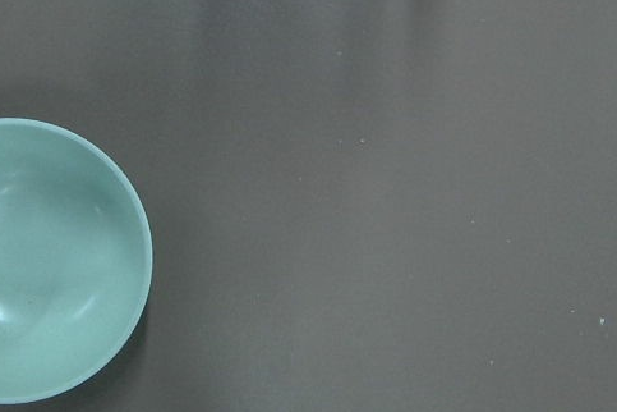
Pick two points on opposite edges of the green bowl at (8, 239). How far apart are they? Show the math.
Actual size ≈ 13.6 cm
Edge pixels: (7, 119), (7, 402)
Apparent size = 402 - 119 = 283 px
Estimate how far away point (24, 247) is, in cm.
32.9
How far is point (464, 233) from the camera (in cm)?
35.2
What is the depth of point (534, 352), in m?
0.35
